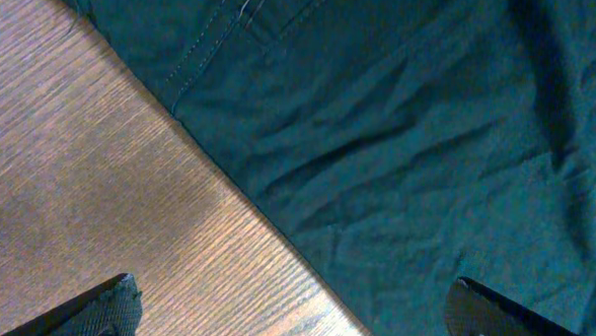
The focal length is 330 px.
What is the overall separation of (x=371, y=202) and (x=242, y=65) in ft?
0.36

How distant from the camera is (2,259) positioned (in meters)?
0.16

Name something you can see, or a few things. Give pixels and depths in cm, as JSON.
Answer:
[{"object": "dark garment", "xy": [426, 143], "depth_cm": 20.9}]

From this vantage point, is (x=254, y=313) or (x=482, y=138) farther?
(x=482, y=138)

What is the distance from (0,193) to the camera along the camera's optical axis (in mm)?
163

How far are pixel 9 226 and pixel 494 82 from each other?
0.30 metres

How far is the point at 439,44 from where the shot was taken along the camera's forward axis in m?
0.22

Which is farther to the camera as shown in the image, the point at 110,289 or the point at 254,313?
the point at 254,313

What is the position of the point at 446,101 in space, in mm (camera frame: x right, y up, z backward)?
(96, 43, -214)

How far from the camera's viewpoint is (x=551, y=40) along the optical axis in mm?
232

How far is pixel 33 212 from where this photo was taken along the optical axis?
0.541ft

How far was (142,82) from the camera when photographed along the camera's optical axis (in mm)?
179

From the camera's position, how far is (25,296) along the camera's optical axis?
16.1 cm

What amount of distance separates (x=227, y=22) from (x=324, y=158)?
0.10 meters

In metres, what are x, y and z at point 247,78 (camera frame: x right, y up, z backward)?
(-0.029, 0.052, -0.190)

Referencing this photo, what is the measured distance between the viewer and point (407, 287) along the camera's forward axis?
197 mm

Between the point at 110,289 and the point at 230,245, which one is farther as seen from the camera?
the point at 230,245

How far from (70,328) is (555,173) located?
10.81 inches
